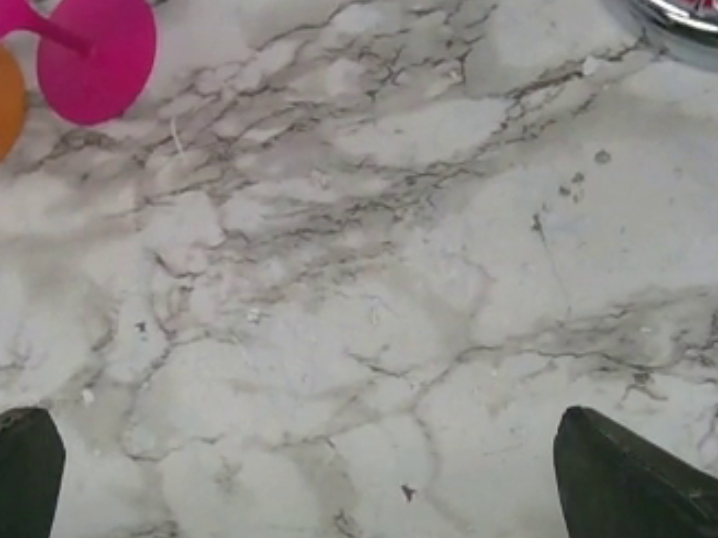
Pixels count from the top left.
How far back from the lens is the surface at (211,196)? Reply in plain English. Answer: Measured from the camera, the surface at (211,196) is 408 mm away.
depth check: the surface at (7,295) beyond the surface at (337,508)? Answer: Yes
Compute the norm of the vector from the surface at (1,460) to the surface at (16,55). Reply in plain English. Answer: Taking depth into account, the surface at (1,460) and the surface at (16,55) are 392 mm apart.
